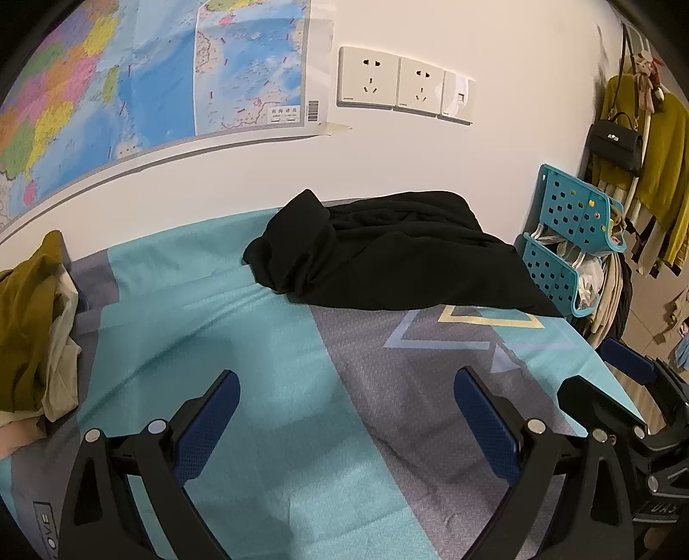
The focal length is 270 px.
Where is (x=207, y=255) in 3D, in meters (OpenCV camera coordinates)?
(-0.174, -0.049, 0.290)

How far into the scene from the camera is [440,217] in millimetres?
329

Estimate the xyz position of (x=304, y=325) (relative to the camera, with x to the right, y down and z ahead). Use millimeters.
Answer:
(-39, 27, 228)

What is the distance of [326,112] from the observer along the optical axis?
10.68 inches

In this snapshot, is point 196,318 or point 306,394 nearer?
point 306,394

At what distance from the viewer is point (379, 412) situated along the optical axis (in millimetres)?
166

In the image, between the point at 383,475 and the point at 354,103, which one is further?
the point at 354,103

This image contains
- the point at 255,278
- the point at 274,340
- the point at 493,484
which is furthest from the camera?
the point at 255,278

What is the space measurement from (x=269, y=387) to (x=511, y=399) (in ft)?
0.615

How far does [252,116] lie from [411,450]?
1.169 ft

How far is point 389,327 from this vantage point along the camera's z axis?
9.06 inches

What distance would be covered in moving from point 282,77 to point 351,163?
0.504ft

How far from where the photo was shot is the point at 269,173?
11.57 inches

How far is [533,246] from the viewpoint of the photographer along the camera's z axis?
0.581 m

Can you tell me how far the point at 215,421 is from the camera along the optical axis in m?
0.076

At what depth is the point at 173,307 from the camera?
0.742 ft

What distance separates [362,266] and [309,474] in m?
0.180

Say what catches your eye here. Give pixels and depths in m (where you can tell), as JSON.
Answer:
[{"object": "black handbag", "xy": [616, 144]}, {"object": "map", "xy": [129, 85]}, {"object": "large black garment", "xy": [379, 254], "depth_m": 0.241}]
